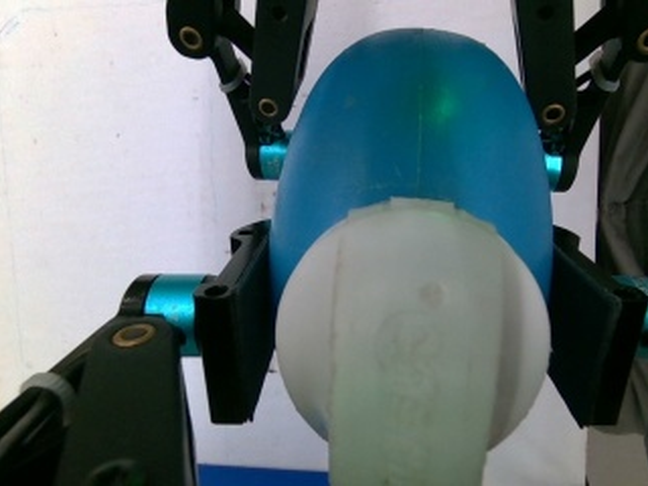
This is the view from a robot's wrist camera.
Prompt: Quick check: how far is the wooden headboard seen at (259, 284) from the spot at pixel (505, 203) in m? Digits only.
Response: not in the image

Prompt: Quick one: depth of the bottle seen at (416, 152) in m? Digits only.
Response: 0.070

